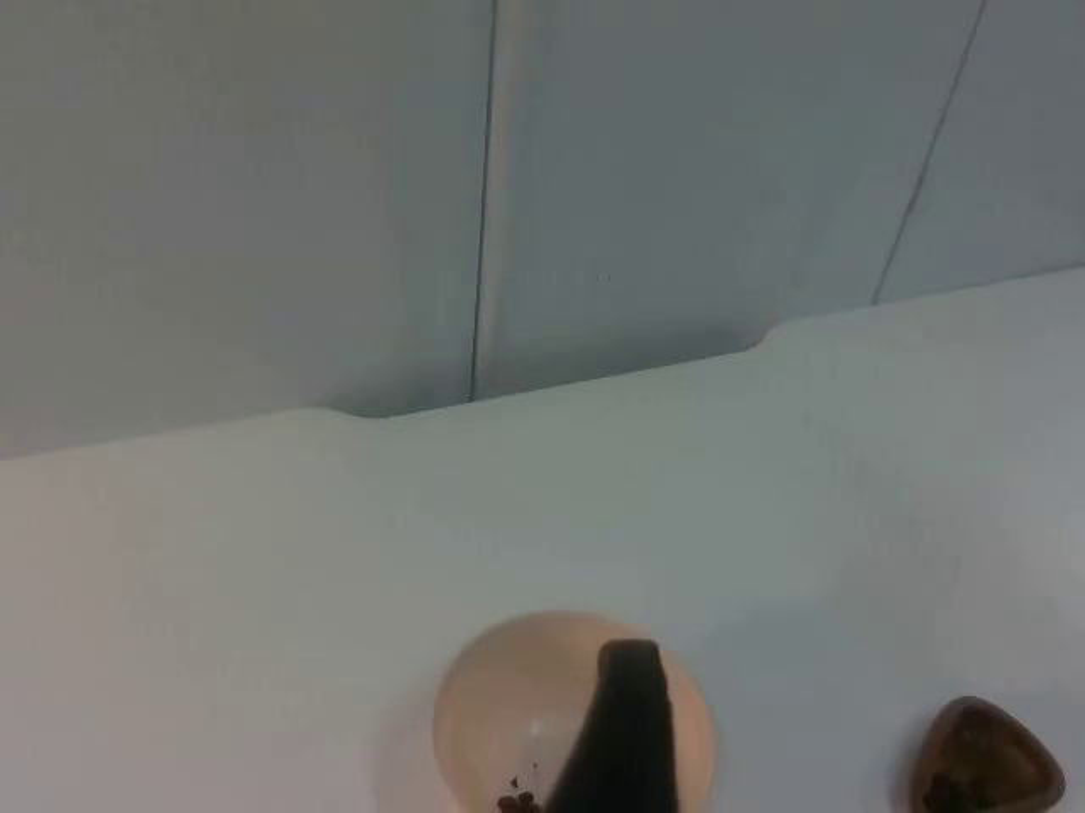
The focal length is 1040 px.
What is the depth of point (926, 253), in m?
0.962
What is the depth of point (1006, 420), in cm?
86.7
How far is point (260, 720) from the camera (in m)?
0.587
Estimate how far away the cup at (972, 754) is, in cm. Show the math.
Physical span ≈ 8.0 cm
Endpoints: (916, 754), (1051, 754)
Span in the image = 1051 - 916 = 135 px
Depth = focal length * physical span / span in the image = 1040 * 8.0 / 135 = 61.6 cm
